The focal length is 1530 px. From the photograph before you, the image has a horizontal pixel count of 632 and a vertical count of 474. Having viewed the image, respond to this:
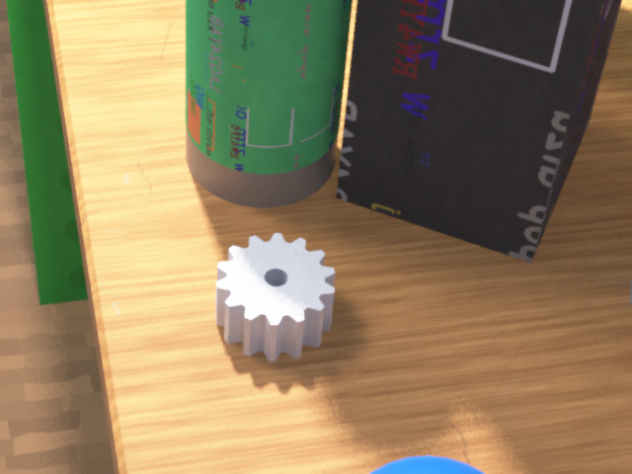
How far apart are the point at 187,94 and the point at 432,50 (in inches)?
3.23

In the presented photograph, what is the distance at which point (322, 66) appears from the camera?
0.44m

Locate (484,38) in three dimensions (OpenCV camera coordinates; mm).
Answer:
(45, -54, 412)

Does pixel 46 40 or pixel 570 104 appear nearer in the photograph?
pixel 570 104

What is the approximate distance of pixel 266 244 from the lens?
1.449 ft

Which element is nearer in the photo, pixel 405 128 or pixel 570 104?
pixel 570 104

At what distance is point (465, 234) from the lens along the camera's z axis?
467 millimetres

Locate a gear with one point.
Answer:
[275, 296]

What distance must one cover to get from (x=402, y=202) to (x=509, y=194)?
0.118ft

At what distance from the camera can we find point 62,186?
1.16 metres

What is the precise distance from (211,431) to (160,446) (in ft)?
0.05

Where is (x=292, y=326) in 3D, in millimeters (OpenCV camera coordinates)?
(-6, 25, 427)

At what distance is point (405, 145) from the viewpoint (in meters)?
0.45

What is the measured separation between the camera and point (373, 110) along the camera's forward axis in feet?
1.46

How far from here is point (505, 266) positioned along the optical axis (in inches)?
18.30

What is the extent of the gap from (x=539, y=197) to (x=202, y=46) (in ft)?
0.35

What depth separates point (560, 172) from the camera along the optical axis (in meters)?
0.46

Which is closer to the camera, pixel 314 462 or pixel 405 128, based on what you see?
pixel 314 462
